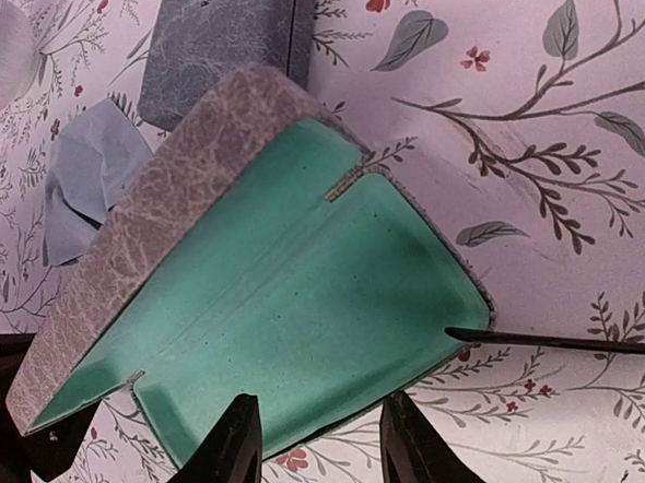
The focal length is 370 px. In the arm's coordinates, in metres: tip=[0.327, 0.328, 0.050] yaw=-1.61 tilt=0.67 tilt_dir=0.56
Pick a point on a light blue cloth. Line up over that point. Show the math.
Light blue cloth: pixel (98, 154)
Going straight down, the gripper lands at: (362, 371)
Gap right in the picture ≈ -0.156 m
Gap up in the picture ≈ 0.103 m
Picture right, in the arm's axes = (cos(yaw), sin(yaw)) = (cos(-1.61), sin(-1.61)) = (-0.039, -0.999)
Picture up, in the arm's axes = (-sin(yaw), cos(yaw)) = (0.999, -0.039)
Move = gap right · picture right + gap up · picture up = -0.156 · (-0.039, -0.999) + 0.103 · (0.999, -0.039) = (0.109, 0.152) m
Target = tip + move = (0.327, 0.328) + (0.109, 0.152) = (0.436, 0.480) m
Length of the move = √(0.109² + 0.152²) = 0.187 m
Lined up before the move (within 0.02 m)? 0.187 ≥ 0.02, so no
